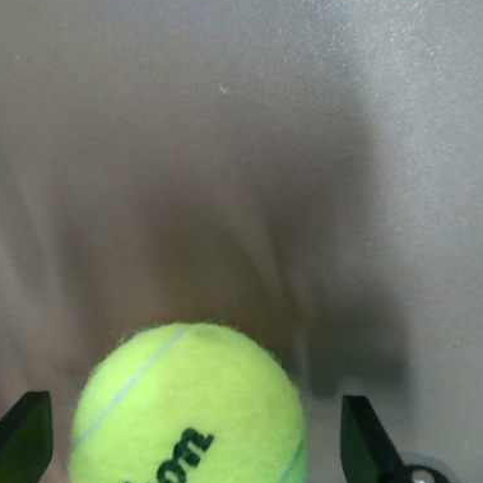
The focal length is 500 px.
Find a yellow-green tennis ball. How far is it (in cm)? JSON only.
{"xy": [189, 442], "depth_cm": 12.3}
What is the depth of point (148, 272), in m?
0.166
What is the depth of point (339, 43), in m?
0.142
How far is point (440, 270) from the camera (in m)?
0.155
